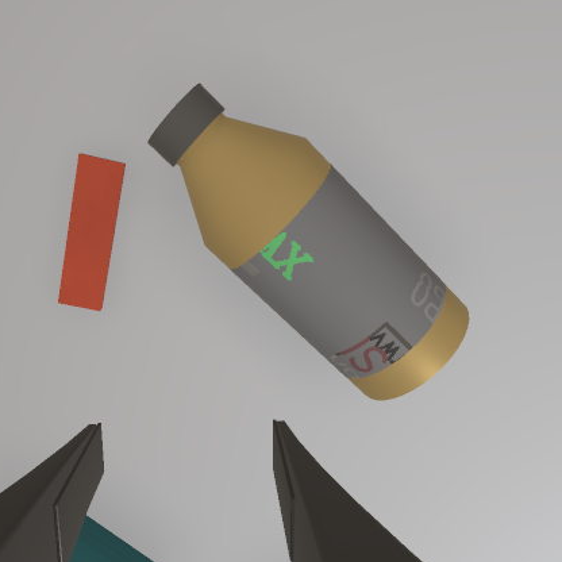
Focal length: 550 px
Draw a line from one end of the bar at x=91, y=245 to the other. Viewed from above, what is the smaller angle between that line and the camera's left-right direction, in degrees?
76
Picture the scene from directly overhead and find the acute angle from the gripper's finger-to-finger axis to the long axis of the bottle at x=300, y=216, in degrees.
44
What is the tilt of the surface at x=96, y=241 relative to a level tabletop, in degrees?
0
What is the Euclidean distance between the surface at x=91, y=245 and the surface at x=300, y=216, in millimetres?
102
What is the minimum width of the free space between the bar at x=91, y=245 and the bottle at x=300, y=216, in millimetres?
23
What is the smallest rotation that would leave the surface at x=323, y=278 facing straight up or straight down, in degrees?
10
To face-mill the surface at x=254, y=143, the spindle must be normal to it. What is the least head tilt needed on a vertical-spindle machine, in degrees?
46
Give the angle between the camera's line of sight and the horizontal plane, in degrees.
76
